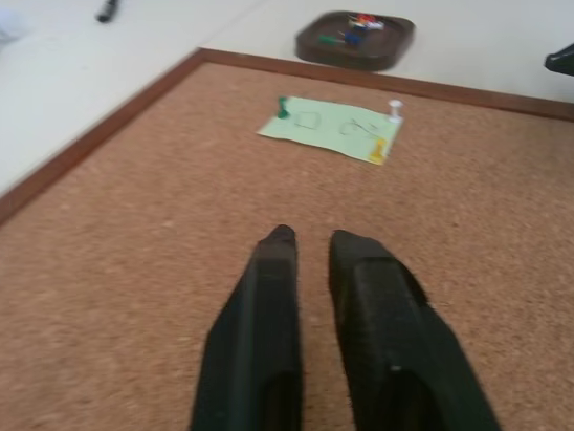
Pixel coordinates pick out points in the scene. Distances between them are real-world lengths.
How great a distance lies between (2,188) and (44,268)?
0.10 m

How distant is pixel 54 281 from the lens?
0.582ft

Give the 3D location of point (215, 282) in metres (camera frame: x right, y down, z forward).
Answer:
(-0.030, 0.028, 0.173)

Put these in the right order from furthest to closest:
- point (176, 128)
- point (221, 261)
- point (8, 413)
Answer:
point (176, 128) > point (221, 261) > point (8, 413)

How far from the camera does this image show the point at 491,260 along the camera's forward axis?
175mm

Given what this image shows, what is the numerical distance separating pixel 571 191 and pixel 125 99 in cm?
29.7

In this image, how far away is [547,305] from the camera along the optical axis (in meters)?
0.16

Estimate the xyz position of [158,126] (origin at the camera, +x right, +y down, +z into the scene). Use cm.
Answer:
(-8.3, -5.8, 26.4)

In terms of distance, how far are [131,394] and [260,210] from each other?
0.10m

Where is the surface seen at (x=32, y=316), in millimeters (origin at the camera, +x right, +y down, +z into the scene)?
(-104, 41, 165)

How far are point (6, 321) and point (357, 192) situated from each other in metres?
0.17

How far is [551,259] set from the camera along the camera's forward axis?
0.570 ft

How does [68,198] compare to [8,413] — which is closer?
[8,413]

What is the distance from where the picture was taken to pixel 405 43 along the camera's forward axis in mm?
344

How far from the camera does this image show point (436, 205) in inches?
7.88

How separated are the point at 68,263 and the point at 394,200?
156mm

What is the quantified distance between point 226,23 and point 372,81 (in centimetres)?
20.6

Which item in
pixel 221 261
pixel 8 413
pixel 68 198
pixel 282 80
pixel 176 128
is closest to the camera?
pixel 8 413

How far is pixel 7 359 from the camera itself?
152mm

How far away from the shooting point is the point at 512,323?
154mm

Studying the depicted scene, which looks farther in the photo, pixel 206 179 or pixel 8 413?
pixel 206 179

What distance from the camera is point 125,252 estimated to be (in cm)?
18.8

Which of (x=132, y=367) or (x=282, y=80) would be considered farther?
(x=282, y=80)
